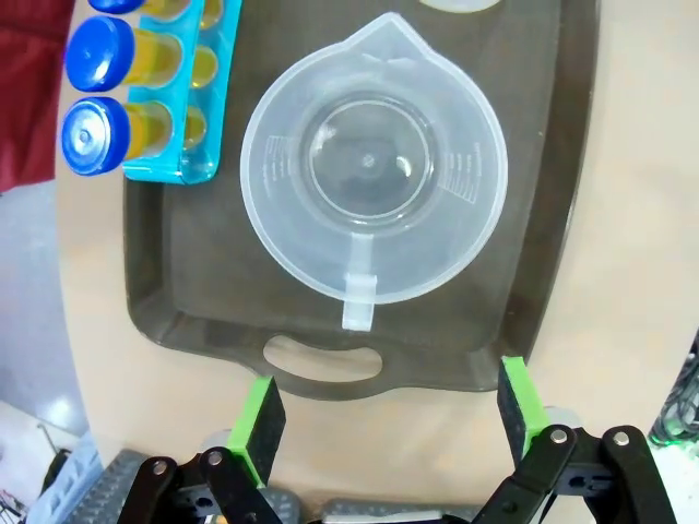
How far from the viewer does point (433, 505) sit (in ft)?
1.124

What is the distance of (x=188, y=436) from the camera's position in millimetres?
326

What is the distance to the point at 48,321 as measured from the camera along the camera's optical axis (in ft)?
4.405

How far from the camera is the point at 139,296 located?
25.5cm

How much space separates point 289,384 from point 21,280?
172.8cm

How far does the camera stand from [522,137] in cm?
23.4

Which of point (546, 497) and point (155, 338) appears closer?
point (546, 497)

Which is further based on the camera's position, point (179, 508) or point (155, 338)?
point (155, 338)

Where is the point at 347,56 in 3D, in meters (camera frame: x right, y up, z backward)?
(-0.002, 0.074, -0.126)

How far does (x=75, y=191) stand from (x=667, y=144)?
1.538 feet

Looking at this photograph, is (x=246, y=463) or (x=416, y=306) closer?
(x=246, y=463)

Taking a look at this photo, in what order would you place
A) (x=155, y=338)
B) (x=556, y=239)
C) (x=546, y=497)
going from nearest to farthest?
(x=546, y=497), (x=556, y=239), (x=155, y=338)

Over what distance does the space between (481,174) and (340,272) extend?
69 mm

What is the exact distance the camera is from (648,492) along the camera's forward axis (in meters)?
0.059

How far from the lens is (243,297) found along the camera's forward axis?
275mm

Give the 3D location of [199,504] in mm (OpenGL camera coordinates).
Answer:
(-42, -65, -90)

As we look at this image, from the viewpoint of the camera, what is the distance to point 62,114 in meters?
0.234

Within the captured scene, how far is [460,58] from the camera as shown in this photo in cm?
22.0

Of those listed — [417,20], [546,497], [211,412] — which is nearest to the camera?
[546,497]

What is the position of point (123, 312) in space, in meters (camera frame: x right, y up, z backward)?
(-0.187, -0.036, -0.287)

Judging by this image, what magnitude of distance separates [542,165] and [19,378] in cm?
230.7

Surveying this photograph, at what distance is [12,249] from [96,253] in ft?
5.191

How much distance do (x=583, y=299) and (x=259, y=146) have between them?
0.867ft
